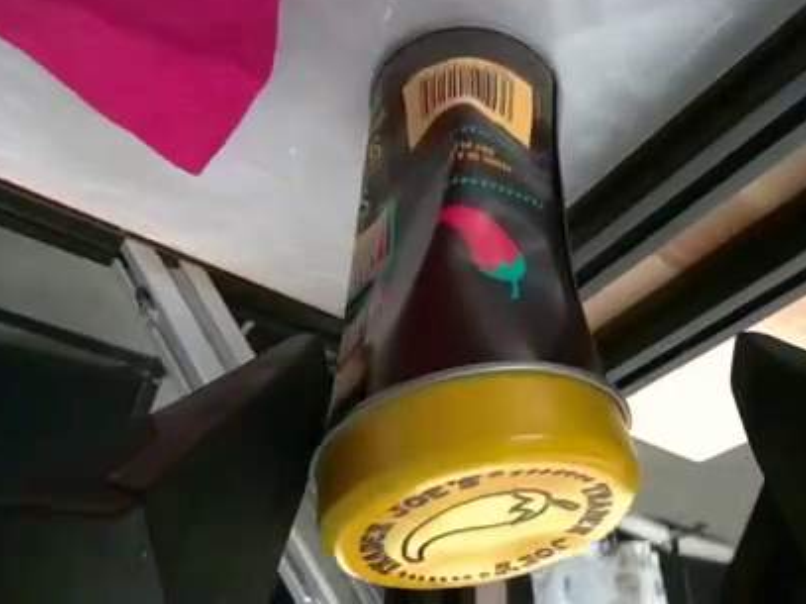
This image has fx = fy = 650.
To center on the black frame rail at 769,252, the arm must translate right.
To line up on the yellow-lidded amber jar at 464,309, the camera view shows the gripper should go up.
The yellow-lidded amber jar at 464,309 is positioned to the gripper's left.
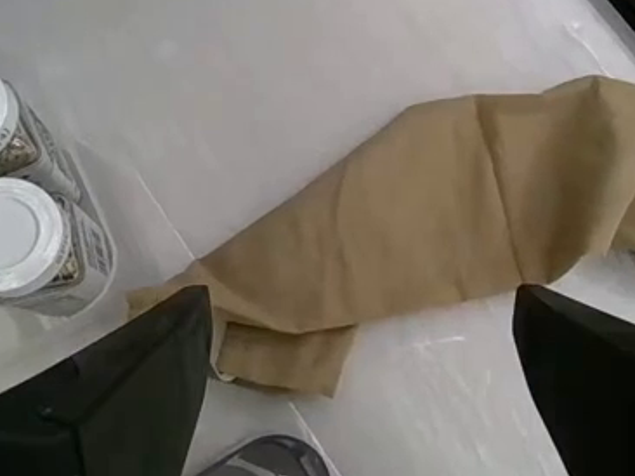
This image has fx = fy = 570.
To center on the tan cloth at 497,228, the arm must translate right.
